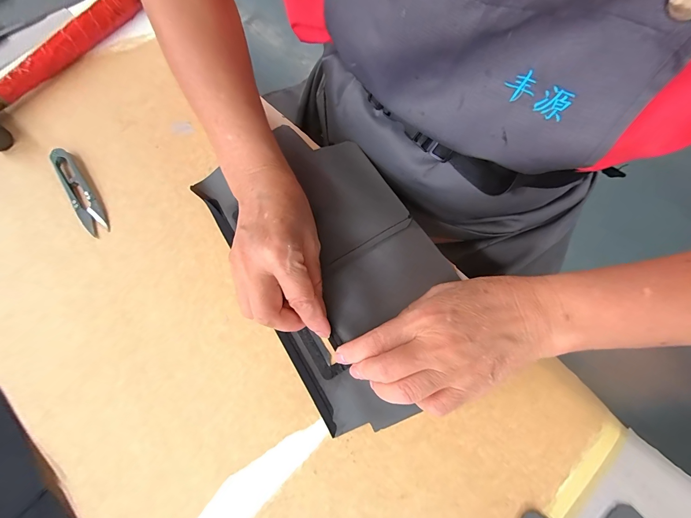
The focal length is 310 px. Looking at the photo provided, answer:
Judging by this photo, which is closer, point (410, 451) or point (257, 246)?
point (257, 246)

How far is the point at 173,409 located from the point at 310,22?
338 millimetres

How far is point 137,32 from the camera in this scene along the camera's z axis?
358 mm

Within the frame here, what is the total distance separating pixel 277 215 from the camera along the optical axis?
23.0cm

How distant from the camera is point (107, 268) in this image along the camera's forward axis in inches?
11.43

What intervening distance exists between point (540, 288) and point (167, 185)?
1.125 ft

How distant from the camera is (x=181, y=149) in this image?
0.32 m

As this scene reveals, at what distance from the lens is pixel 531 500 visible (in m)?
0.24

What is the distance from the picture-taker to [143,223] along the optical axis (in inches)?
11.87

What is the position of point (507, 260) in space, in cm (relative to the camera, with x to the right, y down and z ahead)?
(20.4, 0.2, 38.9)

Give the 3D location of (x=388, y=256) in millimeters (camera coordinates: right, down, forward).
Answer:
(40, -2, 288)

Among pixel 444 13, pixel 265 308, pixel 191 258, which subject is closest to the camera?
pixel 444 13

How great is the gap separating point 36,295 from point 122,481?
0.18m

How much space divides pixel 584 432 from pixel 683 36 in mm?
265

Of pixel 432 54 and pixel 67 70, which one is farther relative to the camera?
pixel 67 70

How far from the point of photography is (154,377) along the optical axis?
0.26m

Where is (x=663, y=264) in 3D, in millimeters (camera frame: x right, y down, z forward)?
(208, 3, 202)

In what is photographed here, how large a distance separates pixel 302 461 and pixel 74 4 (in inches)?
22.19

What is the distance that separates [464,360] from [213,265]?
0.748 feet

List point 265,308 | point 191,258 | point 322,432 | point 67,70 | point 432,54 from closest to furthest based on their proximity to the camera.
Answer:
point 432,54 < point 265,308 < point 322,432 < point 191,258 < point 67,70

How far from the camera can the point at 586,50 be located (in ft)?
0.53

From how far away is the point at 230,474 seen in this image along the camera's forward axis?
244 millimetres

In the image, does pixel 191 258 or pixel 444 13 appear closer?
pixel 444 13
